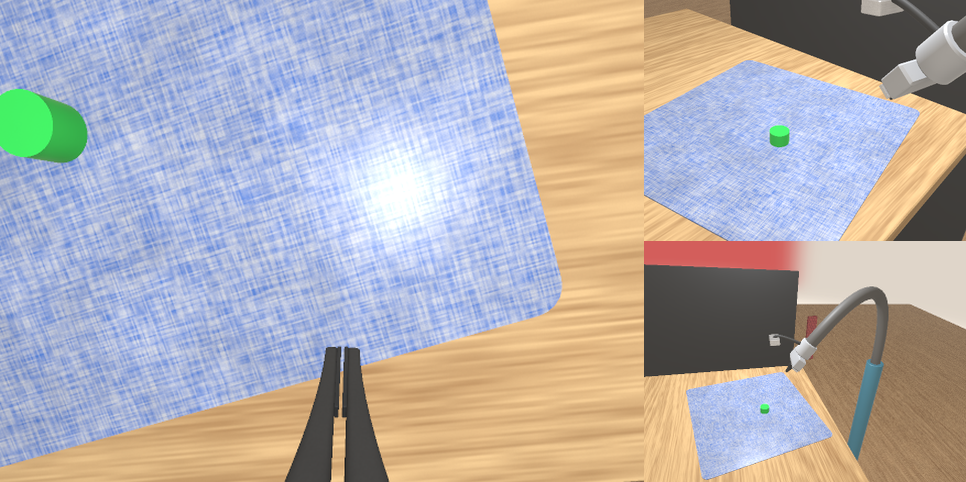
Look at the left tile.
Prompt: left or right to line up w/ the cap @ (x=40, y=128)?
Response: Left.

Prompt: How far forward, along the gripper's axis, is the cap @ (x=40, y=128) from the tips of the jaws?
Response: 9.9 centimetres.

